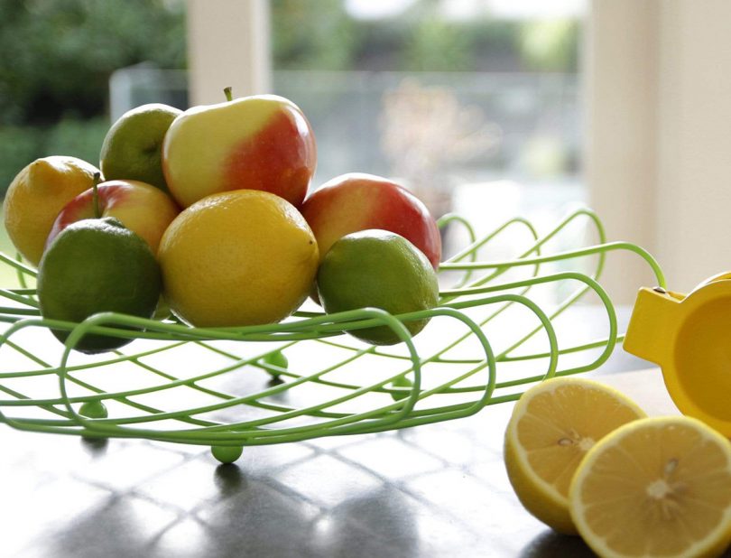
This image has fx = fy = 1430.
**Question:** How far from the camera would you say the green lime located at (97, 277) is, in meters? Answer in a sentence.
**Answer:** The estimated depth of the green lime located at (97, 277) from the camera is 0.65 meters.

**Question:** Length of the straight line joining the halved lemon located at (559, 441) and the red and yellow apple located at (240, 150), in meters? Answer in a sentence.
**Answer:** The 3D distance between the halved lemon located at (559, 441) and the red and yellow apple located at (240, 150) comes to 0.23 meters.

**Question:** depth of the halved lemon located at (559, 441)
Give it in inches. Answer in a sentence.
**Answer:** The range from the camera to the halved lemon located at (559, 441) is 25 inches.

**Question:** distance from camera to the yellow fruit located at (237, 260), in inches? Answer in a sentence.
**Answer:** The yellow fruit located at (237, 260) appears at a camera distance of 26 inches.

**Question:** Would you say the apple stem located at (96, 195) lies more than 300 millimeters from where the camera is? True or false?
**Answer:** true

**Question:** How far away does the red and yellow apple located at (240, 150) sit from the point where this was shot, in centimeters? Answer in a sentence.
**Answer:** From the viewpoint of this photo, the red and yellow apple located at (240, 150) is 73 centimeters away.

